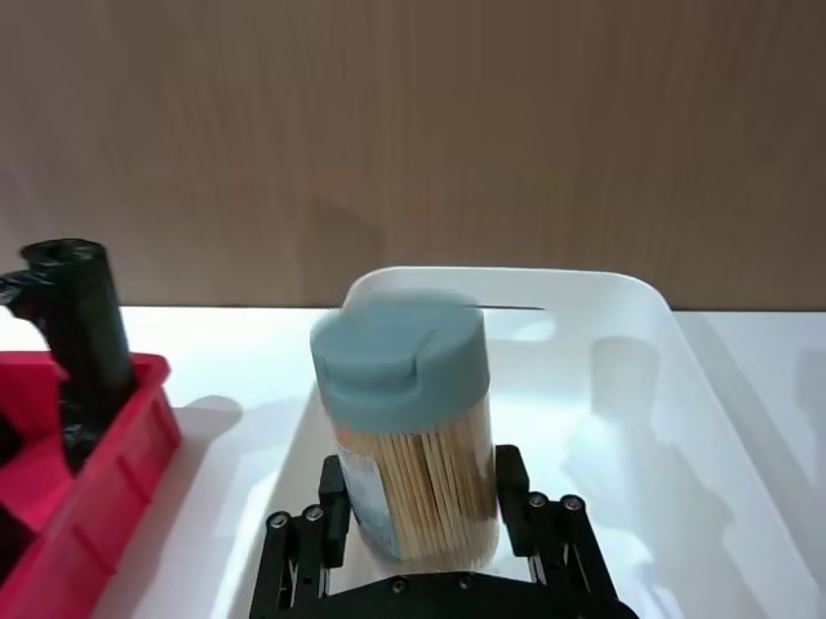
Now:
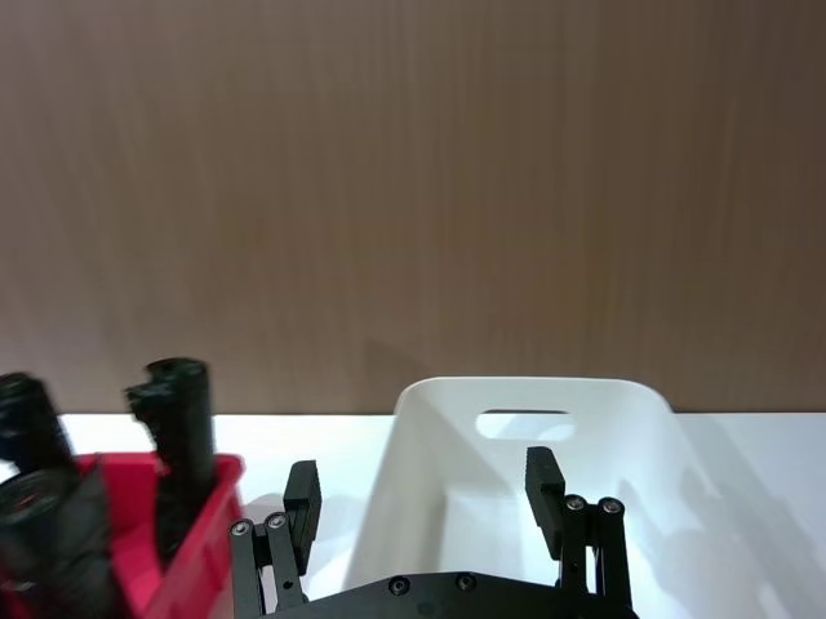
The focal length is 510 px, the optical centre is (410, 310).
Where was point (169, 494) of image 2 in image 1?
[71, 402]
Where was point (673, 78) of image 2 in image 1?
out of view
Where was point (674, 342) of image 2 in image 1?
[672, 231]
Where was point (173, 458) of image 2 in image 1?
[73, 359]
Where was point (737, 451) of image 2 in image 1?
[728, 353]
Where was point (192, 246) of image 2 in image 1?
[99, 105]
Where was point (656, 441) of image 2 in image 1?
[648, 343]
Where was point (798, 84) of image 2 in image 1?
out of view
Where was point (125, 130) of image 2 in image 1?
out of view
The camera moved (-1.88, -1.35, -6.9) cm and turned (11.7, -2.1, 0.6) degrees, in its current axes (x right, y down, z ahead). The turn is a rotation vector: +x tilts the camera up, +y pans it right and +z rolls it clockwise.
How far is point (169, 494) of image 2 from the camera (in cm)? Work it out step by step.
In image 1: (71, 402)
Lens distortion: small
With the camera's turn undone = (71, 402) rotated by (-11.7, 2.1, -0.6) degrees = (80, 515)
Parallax in x = 80 - 169 = -89 px
Pixels from centre = 80 - 410 = -330 px
Depth = (focal length · move right - pixels from centre · move ahead) / parallax = (510 · (-1.88) - (-330) · (-6.9)) / (-89) = (-958.8 - 2277) / (-89) = -3235.8 / (-89) = 36.4 cm
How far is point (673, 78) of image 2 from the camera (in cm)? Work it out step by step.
In image 1: out of view, so can't triangulate
Depth ≈ 41.6 cm
